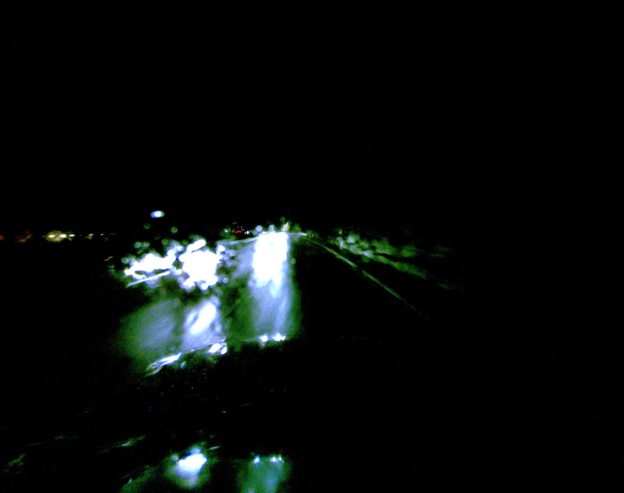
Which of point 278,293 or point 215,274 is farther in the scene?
point 215,274

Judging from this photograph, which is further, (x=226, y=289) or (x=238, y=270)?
(x=238, y=270)

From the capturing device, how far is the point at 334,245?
79.9 ft

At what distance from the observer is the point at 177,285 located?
7712 millimetres

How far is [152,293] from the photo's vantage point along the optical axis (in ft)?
22.8

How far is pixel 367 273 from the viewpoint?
9.44 m

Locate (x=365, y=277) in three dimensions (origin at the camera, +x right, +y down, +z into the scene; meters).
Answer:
(1.70, 0.97, 8.80)

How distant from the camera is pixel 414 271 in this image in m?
7.64

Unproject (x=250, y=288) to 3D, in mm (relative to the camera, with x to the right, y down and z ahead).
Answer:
(-1631, 1103, 7352)

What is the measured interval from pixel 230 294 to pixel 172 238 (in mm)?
2592

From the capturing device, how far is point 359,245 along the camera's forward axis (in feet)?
51.6

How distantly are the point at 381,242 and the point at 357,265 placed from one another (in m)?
1.37

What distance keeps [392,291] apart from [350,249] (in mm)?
11673

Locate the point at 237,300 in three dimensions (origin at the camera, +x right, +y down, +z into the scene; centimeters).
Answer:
(-168, 119, 619)

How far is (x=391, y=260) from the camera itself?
9.96m

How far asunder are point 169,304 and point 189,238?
1.88m

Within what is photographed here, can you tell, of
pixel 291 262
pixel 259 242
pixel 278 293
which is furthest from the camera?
pixel 259 242

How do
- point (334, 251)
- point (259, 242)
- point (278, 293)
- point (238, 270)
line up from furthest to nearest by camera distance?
point (259, 242), point (334, 251), point (238, 270), point (278, 293)

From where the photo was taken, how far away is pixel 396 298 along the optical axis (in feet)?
20.0

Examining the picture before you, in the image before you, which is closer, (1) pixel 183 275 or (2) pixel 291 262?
(1) pixel 183 275

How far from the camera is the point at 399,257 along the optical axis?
9.29 m

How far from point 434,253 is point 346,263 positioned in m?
5.94

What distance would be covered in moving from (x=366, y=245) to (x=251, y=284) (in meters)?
7.07
